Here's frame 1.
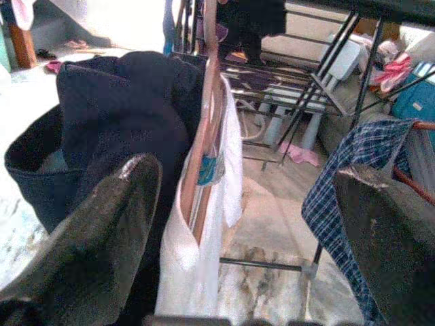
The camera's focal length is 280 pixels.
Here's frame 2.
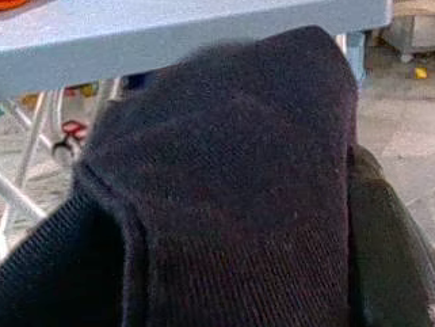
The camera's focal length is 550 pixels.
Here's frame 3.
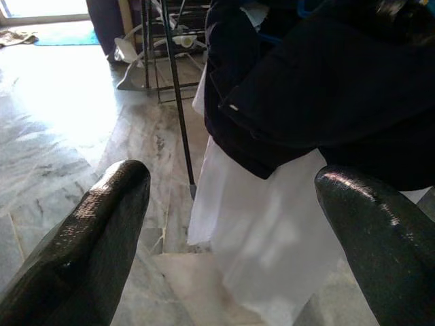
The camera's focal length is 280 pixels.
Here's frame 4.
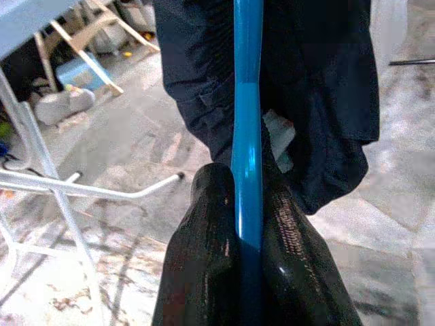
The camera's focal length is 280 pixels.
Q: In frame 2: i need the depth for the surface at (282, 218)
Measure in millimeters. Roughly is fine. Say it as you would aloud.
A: Sixty-two millimetres
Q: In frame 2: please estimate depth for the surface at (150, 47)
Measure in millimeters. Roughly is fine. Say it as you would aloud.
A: Five hundred one millimetres
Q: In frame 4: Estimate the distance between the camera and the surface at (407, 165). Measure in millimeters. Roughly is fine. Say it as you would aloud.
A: Eight hundred seventy-eight millimetres
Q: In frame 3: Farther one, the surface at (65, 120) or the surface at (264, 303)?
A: The surface at (65, 120)
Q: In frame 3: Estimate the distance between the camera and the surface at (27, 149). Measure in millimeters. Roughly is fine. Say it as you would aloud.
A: One thousand one hundred sixty-four millimetres
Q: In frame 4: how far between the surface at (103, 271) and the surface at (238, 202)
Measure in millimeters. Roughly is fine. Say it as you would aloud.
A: One thousand eight millimetres
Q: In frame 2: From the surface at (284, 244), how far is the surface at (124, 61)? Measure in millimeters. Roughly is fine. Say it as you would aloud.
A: Four hundred fifty-six millimetres
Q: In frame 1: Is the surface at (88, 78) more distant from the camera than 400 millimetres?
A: Nope
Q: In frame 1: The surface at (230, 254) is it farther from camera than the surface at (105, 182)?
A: Yep
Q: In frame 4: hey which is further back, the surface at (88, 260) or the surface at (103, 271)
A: The surface at (103, 271)
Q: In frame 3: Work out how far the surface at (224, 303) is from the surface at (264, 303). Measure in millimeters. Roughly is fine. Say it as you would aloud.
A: One hundred eight millimetres
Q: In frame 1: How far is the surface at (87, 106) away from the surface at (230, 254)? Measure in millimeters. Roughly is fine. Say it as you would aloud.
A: Eight hundred ninety-nine millimetres
